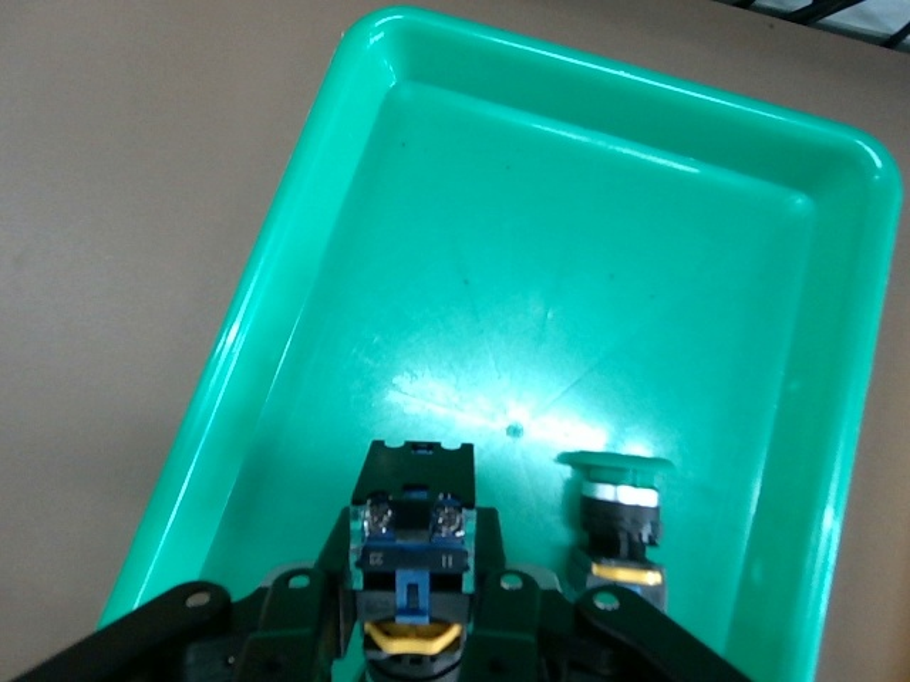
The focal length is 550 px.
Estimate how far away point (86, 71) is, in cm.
27.3
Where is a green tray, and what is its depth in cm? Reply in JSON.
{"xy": [535, 249], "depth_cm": 25.1}
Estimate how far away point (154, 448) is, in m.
0.235
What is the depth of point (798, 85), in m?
0.270
